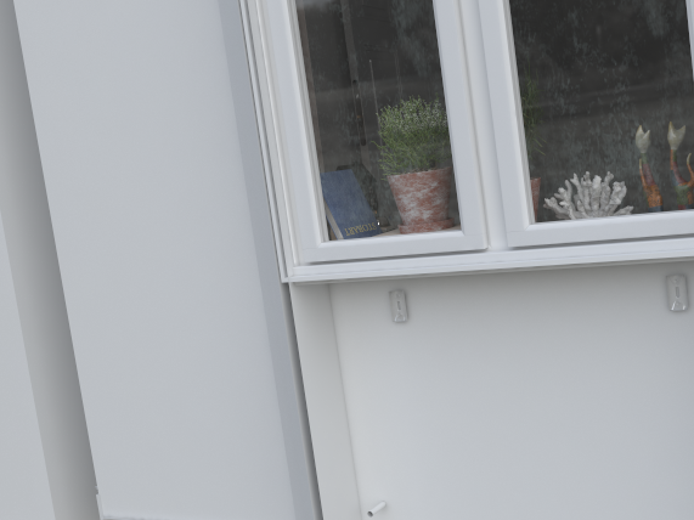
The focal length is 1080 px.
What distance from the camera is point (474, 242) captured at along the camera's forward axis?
2333 mm

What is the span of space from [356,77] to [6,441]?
5.81 feet

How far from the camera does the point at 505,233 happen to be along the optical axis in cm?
232

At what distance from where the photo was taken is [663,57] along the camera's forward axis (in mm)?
2096

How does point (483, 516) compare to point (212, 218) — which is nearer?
point (483, 516)

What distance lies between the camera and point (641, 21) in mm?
2105

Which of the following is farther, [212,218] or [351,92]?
[212,218]

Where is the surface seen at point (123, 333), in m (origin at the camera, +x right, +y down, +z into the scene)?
(-0.64, 0.21, 3.08)

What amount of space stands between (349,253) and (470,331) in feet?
1.11

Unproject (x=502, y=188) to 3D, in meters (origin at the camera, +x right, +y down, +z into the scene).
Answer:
(0.33, -0.15, 2.28)

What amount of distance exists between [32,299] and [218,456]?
32.6 inches

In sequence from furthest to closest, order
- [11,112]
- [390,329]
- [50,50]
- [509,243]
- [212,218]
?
[11,112], [50,50], [212,218], [390,329], [509,243]

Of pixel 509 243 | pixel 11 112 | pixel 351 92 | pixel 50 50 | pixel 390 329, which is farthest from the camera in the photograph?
pixel 11 112

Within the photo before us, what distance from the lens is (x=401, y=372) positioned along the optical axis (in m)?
2.64

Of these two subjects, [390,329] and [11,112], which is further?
[11,112]

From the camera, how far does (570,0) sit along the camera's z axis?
7.11 ft

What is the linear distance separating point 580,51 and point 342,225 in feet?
2.24

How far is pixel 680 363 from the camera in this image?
90.1 inches

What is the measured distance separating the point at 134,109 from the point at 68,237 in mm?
457

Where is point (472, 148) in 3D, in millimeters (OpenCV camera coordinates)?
(267, -237, 2304)

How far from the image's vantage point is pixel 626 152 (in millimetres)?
2160

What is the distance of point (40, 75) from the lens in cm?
308

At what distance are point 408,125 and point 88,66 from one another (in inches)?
41.9
